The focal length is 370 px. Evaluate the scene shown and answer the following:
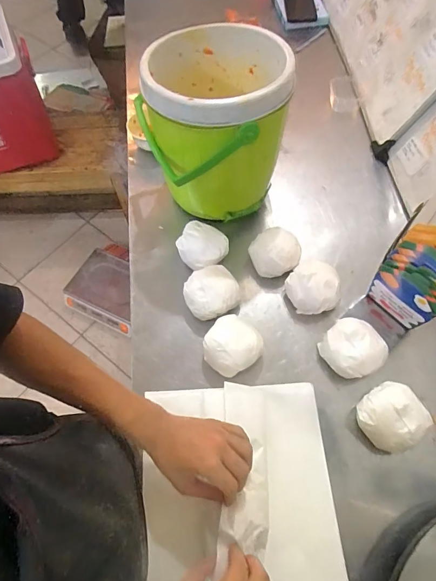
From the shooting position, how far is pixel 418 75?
0.722 m

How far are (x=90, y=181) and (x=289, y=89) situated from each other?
0.936 metres

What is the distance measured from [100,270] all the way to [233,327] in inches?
43.02

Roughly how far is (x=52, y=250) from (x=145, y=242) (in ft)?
3.806

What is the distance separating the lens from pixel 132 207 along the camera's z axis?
2.354 feet

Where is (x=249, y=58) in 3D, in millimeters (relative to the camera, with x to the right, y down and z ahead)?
(49, -363, 583)

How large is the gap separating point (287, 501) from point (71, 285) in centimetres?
123.4

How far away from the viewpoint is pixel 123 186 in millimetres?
1212

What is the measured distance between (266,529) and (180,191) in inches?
20.44

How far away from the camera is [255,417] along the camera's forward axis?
1.732 feet

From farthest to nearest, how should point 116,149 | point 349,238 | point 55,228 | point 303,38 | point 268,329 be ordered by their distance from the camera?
point 55,228
point 116,149
point 303,38
point 349,238
point 268,329

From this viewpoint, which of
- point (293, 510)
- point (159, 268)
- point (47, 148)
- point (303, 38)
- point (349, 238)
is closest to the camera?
point (293, 510)

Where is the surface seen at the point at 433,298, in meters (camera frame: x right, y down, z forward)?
(0.286, 0.011, 0.500)

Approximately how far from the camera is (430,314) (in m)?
0.521

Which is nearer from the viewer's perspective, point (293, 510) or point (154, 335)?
point (293, 510)

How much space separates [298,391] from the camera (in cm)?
54.6

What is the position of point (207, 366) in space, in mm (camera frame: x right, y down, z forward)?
(-17, 116, 565)

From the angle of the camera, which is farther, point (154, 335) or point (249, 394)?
point (154, 335)

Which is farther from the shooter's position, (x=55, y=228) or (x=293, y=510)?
(x=55, y=228)

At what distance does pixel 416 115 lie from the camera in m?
0.693

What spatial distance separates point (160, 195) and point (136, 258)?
0.511 feet

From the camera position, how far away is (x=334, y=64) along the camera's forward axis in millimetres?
900

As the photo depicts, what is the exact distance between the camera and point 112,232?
1728 mm
